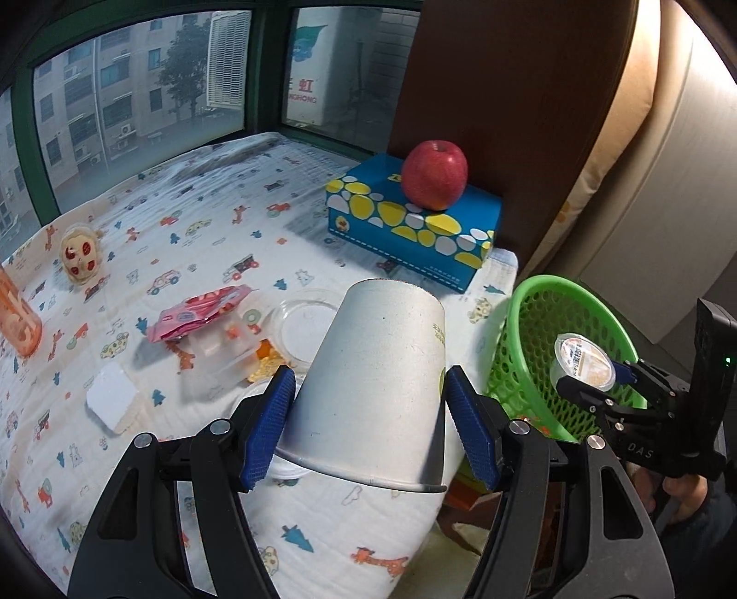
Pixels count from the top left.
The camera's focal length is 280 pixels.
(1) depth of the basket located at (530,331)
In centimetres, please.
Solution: The camera is 42.1 centimetres from the basket located at (530,331).
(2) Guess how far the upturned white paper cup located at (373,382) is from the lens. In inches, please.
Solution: It's 3.8 inches away.
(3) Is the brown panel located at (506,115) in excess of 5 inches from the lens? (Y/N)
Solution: Y.
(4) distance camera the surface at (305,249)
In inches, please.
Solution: 15.2 inches.
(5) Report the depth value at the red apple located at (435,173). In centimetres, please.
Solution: I'd estimate 29.0 centimetres.
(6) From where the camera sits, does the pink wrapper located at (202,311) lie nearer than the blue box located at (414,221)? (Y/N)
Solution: Y.
